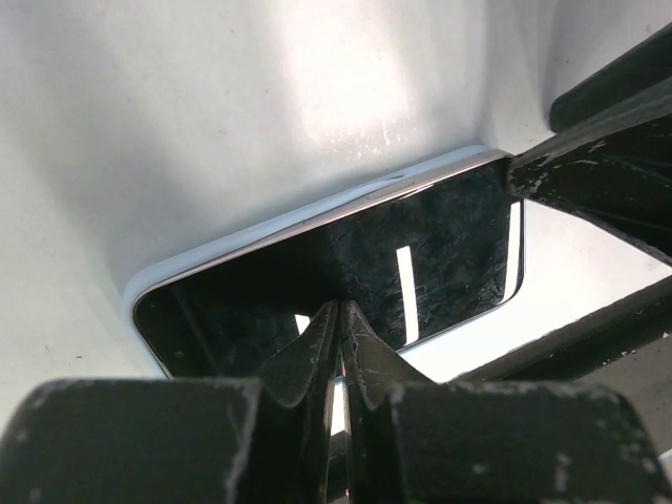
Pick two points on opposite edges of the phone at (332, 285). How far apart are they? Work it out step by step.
True size ≈ 14.6 cm
Edge pixels: (153, 353), (521, 214)
Apparent size = √((521 − 153)² + (353 − 214)²) = 393 px
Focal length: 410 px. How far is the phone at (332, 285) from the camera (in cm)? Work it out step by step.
Distance from the camera = focal length × true size ÷ apparent size = 410 × 14.6 ÷ 393 = 15.2 cm
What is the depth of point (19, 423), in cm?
3.3
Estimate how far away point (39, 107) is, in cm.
11.3
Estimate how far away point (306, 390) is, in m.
0.071
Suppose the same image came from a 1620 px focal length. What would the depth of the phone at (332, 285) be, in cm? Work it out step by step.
Distance from the camera = focal length × true size ÷ apparent size = 1620 × 14.6 ÷ 393 = 60.2 cm
